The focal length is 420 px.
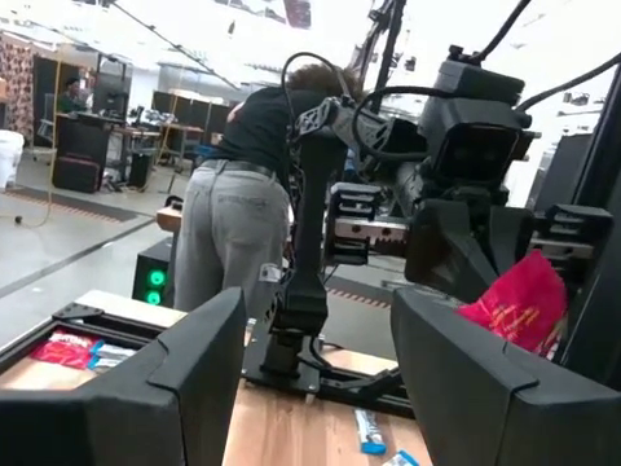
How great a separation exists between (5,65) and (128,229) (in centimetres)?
248.8

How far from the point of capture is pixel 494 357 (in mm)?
70

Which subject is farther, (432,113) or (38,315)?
(38,315)

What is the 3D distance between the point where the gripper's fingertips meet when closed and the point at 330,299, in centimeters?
345.8

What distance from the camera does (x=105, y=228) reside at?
4.19 m

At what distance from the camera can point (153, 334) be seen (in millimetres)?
695

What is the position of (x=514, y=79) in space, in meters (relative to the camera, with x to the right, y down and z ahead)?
(0.151, -0.114, 0.320)

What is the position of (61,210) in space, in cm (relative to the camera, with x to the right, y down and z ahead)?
(-275.3, -25.1, 444.9)

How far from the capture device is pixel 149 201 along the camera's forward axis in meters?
5.46

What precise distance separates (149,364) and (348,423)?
1.982 feet

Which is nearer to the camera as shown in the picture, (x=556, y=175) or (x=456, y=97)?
(x=456, y=97)

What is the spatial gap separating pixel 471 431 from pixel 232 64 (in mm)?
5422

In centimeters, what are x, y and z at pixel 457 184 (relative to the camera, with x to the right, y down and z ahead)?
(10.2, -3.4, 29.9)

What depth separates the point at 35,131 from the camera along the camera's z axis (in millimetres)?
4815

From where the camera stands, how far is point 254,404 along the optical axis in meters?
0.60

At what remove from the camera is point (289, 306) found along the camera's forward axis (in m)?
0.61

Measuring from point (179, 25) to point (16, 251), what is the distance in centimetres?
330.0

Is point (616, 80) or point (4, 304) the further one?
point (4, 304)

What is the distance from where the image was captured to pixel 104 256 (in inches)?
135.65

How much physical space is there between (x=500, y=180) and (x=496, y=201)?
0.02 metres

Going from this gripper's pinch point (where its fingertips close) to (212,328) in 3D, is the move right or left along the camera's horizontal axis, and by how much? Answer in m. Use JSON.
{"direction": "left", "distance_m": 0.022}

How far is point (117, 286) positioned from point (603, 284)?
311.9cm

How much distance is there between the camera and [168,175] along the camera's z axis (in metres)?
5.84

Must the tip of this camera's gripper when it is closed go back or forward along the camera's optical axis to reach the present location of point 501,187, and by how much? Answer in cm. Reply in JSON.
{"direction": "forward", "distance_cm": 19.4}

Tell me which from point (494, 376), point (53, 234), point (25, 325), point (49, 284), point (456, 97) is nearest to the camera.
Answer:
point (494, 376)

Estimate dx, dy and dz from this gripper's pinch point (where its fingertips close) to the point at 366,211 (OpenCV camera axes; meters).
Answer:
(0.034, -0.034, 0.177)

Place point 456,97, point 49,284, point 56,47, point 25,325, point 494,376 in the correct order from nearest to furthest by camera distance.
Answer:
point 494,376 → point 456,97 → point 25,325 → point 49,284 → point 56,47
